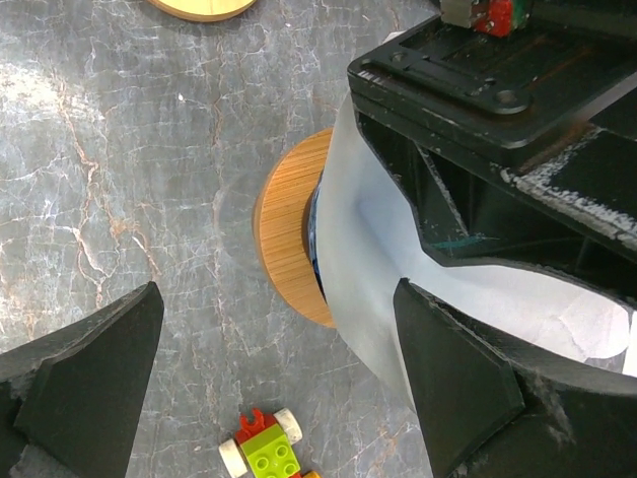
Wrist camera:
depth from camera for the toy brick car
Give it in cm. 31.2 centimeters
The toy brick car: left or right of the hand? Left
